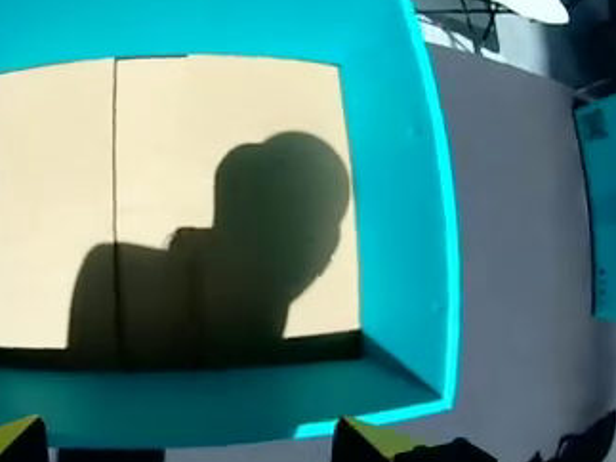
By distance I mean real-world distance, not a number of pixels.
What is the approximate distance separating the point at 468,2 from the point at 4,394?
6.549 ft

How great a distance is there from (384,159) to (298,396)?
0.187 metres

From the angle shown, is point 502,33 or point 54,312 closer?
point 54,312

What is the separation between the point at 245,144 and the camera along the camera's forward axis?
0.345 m

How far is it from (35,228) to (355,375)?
0.954 ft

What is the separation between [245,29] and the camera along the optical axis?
306mm

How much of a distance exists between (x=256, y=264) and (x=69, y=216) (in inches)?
6.45

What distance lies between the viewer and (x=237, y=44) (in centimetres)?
32.9

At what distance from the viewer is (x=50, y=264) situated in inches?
11.14

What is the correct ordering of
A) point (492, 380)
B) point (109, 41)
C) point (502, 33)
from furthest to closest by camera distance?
point (502, 33), point (492, 380), point (109, 41)

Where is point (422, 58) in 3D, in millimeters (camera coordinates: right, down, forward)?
(83, -114, 249)

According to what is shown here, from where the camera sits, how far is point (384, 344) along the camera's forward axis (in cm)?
31.8

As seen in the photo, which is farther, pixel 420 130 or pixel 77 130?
pixel 77 130

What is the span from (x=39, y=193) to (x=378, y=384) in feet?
1.025

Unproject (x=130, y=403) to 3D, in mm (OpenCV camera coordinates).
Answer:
(-111, 113, 226)

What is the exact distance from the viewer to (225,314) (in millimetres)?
326

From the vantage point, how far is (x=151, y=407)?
224 mm

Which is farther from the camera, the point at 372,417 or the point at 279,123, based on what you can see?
the point at 279,123

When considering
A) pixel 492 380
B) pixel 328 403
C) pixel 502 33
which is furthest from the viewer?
pixel 502 33

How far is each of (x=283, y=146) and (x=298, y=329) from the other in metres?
0.160

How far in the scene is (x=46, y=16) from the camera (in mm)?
226

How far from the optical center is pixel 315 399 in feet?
0.813

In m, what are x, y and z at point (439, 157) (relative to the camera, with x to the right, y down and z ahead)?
(0.085, -0.046, 0.244)
